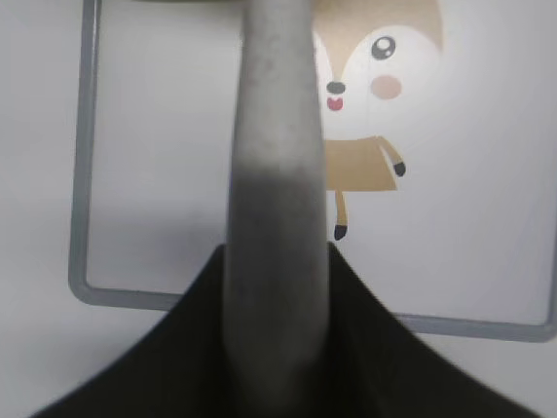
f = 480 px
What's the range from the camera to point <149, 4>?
approximately 20 cm
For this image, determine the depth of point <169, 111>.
approximately 21 cm
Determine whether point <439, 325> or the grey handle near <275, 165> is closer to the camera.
the grey handle near <275, 165>
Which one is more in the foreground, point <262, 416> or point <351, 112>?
point <262, 416>
